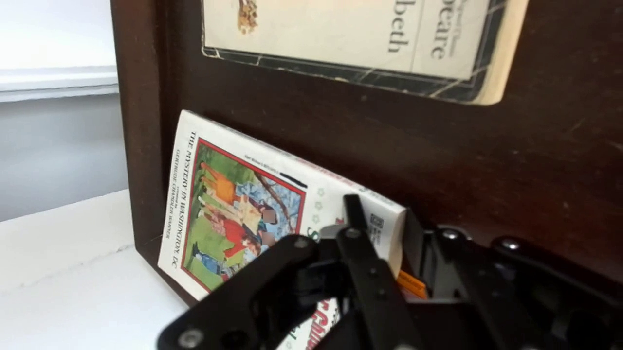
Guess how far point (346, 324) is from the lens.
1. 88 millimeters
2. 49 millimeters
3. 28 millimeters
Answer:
1. 88 millimeters
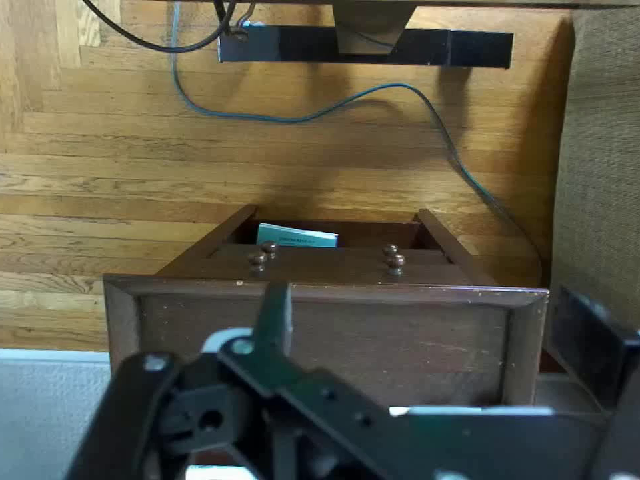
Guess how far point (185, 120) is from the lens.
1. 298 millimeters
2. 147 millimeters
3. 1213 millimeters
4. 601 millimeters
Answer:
3. 1213 millimeters
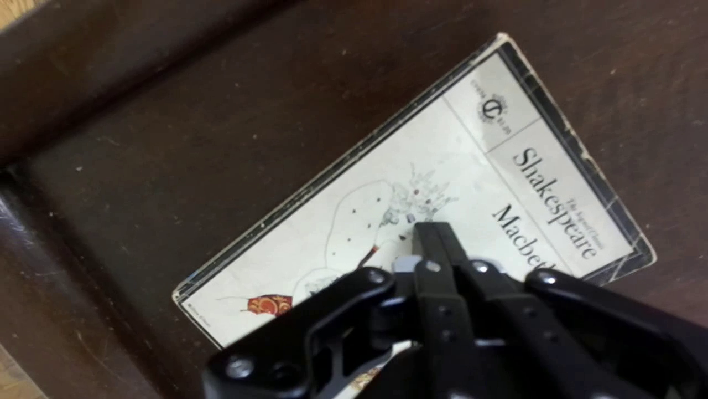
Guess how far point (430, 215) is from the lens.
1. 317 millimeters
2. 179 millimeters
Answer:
2. 179 millimeters
